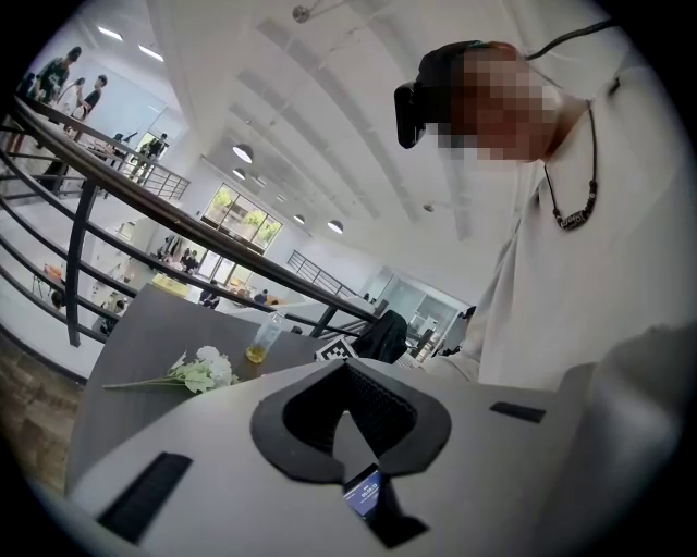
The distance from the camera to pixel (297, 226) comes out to 7.2m.
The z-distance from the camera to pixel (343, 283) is 5.5m.
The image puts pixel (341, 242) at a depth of 6.4m.
